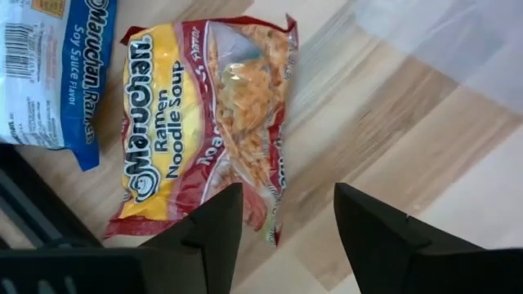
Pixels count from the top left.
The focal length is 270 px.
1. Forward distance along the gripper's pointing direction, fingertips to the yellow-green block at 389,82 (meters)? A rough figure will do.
I don't see a yellow-green block.
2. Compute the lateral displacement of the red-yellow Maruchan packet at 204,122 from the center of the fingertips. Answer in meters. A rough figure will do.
0.04 meters left
